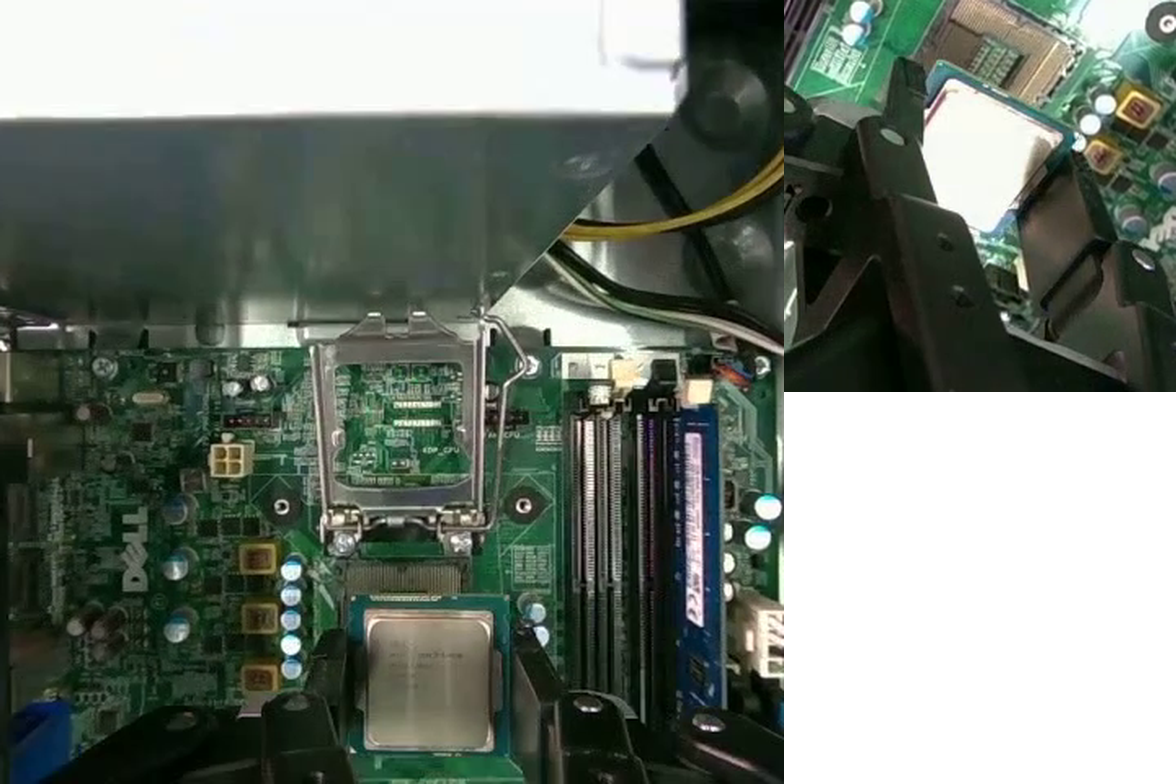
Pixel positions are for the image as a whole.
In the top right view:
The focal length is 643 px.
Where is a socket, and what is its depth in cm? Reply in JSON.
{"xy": [1000, 36], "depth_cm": 18.3}
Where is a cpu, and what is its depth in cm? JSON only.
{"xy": [987, 145], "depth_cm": 14.5}
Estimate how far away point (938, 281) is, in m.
0.080
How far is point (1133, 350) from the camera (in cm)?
9.5
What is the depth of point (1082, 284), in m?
0.124
